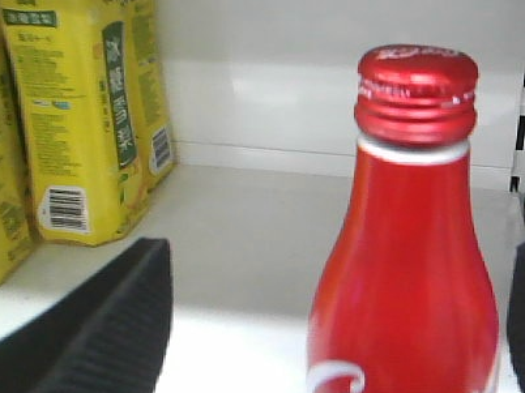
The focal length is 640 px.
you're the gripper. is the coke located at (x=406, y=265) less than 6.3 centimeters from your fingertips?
Yes.
